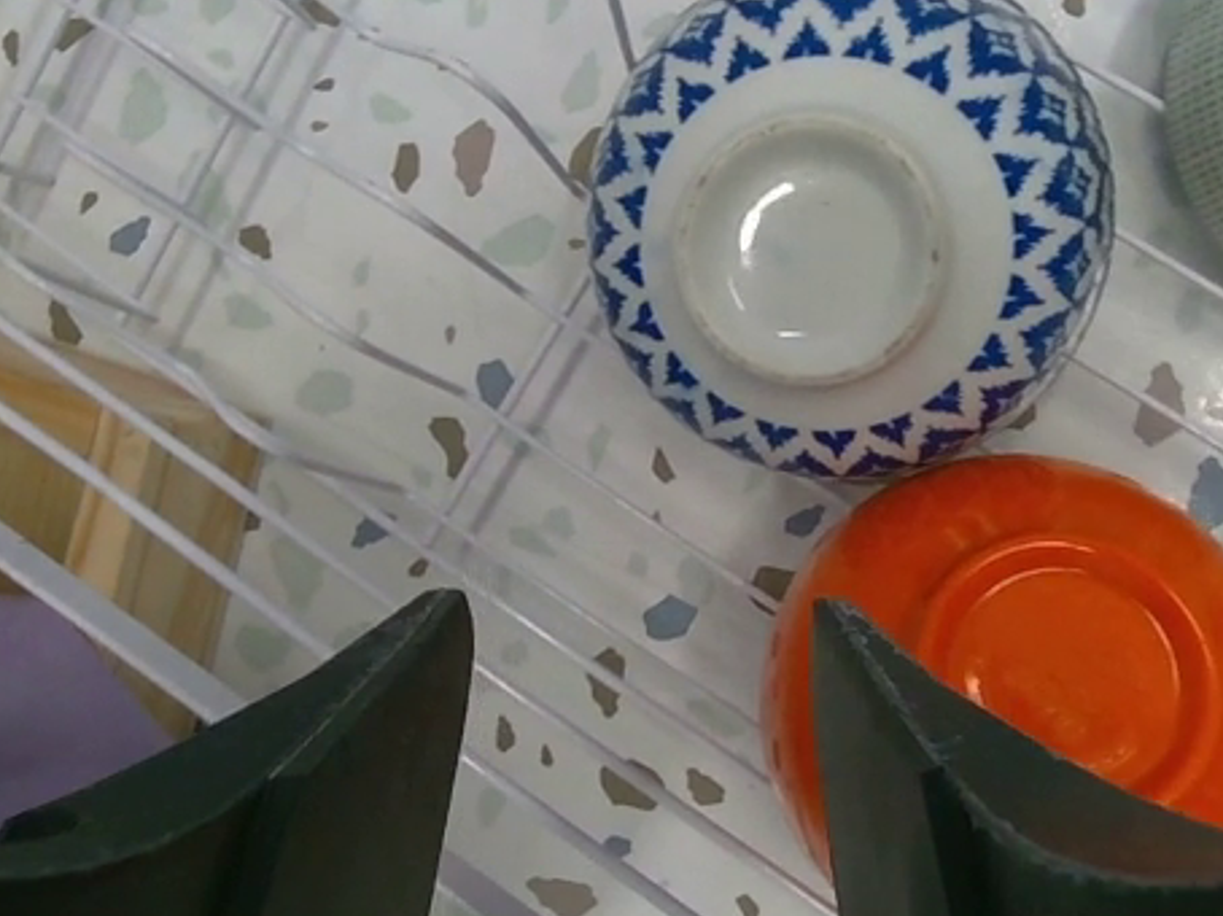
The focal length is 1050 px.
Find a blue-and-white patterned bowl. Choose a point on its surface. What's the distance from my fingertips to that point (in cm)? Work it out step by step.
Where the fingertips would meet: at (638, 616), depth ≈ 14.8 cm
Blue-and-white patterned bowl: at (855, 198), depth ≈ 18.5 cm
Forward = object depth - fingertip depth = 18.5 - 14.8 = 3.7 cm
Right of the fingertips ≈ 3.6 cm
Down from the fingertips ≈ -6.7 cm
Distance = √(forward² + right² + down²) = √(3.7² + 3.6² + (-6.7)²) = 8.5 cm
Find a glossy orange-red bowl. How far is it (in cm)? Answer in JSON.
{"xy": [1060, 594], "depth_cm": 18.5}
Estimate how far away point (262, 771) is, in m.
0.084
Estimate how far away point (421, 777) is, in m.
0.121
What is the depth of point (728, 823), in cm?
29.5
